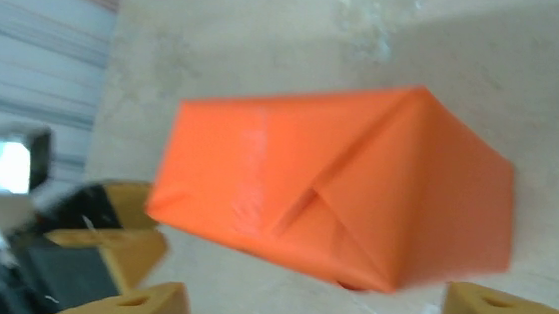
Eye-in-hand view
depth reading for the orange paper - 13.6cm
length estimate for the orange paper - 21.2cm
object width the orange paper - 7.3cm
